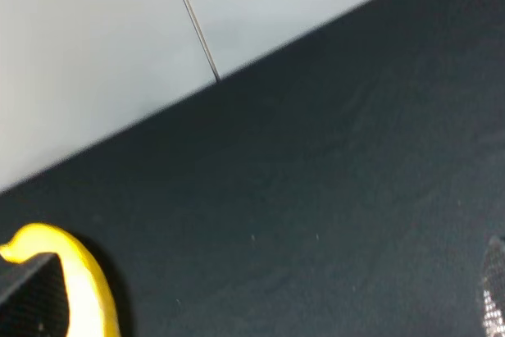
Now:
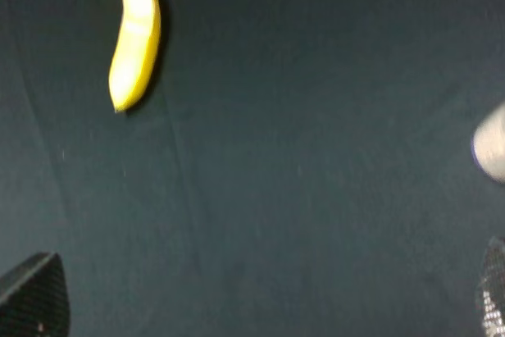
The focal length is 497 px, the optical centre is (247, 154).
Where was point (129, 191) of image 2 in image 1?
out of view
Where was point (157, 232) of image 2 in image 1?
out of view
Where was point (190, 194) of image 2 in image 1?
out of view
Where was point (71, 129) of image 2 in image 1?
out of view
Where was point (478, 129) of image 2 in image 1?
out of view
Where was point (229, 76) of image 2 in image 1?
out of view
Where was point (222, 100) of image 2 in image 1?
out of view
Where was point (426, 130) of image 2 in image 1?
out of view
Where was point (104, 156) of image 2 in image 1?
out of view
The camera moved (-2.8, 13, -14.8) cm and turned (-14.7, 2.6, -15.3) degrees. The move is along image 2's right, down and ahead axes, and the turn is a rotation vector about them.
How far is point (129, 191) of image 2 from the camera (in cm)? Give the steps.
Match in image 1: out of view, so can't triangulate
Depth ≈ 46.0 cm
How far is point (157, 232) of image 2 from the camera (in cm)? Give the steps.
Match in image 1: out of view, so can't triangulate
Depth ≈ 44.8 cm
